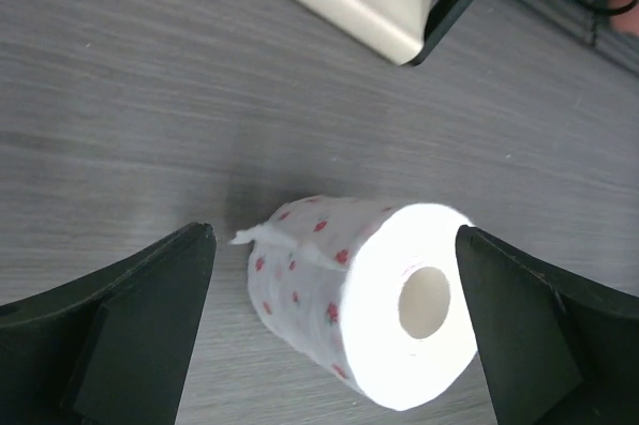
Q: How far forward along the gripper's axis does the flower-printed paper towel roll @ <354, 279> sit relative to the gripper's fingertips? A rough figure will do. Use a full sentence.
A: The along-axis distance from the fingertips to the flower-printed paper towel roll @ <354, 279> works out to 1 cm.
